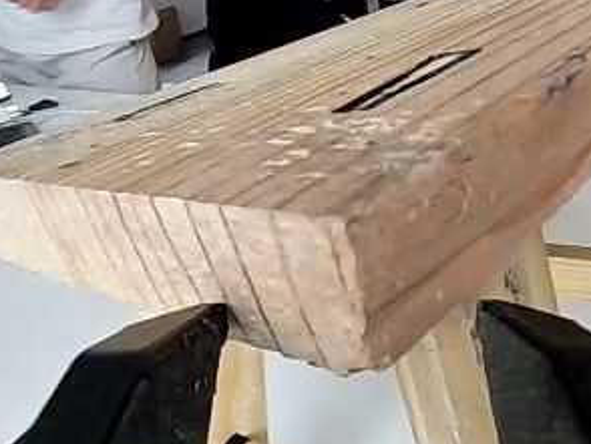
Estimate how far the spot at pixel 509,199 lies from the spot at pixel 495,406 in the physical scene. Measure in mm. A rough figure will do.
41mm

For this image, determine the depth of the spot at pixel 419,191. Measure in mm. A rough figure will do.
92mm

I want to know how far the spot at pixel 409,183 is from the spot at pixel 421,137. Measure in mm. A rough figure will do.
18mm

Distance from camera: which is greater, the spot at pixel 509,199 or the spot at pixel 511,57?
the spot at pixel 511,57

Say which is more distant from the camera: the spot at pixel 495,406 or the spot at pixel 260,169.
the spot at pixel 260,169

